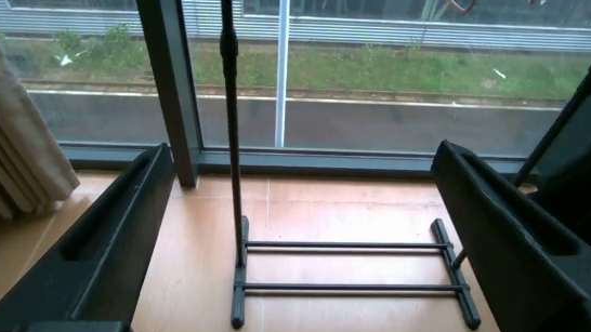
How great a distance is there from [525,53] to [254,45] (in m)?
0.978

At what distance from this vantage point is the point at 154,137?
1.508 metres

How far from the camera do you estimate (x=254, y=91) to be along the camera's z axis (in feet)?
4.522

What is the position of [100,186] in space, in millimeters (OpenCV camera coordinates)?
(-822, 87, 1447)

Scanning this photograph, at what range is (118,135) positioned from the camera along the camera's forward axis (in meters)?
1.495

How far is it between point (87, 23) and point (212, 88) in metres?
0.468

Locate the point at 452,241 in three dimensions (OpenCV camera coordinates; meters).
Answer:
(0.610, 0.294, 1.386)

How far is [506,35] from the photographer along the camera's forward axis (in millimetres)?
1257

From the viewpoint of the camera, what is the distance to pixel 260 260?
127.1 cm

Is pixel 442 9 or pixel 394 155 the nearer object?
pixel 442 9

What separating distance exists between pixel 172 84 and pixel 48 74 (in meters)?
0.581

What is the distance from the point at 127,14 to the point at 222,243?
860 millimetres

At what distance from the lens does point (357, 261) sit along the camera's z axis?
129.9cm

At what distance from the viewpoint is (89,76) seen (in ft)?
4.240

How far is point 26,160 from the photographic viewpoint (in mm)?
1138

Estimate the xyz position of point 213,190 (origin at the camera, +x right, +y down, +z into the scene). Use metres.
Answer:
(-0.346, 0.106, 1.489)

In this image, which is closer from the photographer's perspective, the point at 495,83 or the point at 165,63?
the point at 165,63

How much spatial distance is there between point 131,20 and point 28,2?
12.50 inches

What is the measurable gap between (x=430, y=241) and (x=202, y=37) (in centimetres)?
113.9

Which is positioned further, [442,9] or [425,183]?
[425,183]

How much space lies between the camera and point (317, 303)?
46.07 inches
